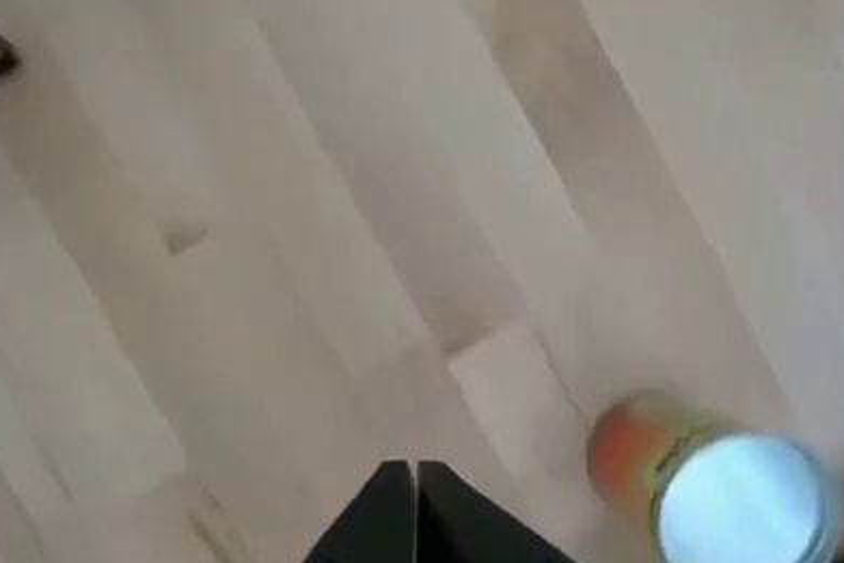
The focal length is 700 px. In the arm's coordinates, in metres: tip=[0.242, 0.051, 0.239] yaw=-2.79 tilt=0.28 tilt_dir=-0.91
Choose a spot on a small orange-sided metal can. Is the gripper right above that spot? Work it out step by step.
Small orange-sided metal can: pixel (722, 488)
Where the gripper would land: (415, 358)
Offset right in the picture ~ 0.119 m
Offset up in the picture ~ -0.044 m
Picture right, in the arm's axes = (cos(yaw), sin(yaw)) = (cos(-2.79), sin(-2.79)) = (-0.939, -0.344)
Picture up, in the arm's axes = (-sin(yaw), cos(yaw)) = (0.344, -0.939)
Move = offset right * picture right + offset up * picture up = 0.119 * (-0.939, -0.344) + (-0.044) * (0.344, -0.939) = (-0.127, 0.000) m
Target = tip + move = (0.242, 0.051) + (-0.127, 0.000) = (0.115, 0.051) m
Distance to move = sqrt((-0.127)**2 + 0.000**2) = 0.127 m
Lined up (within 0.02 m)? 0.127 >= 0.02, so no
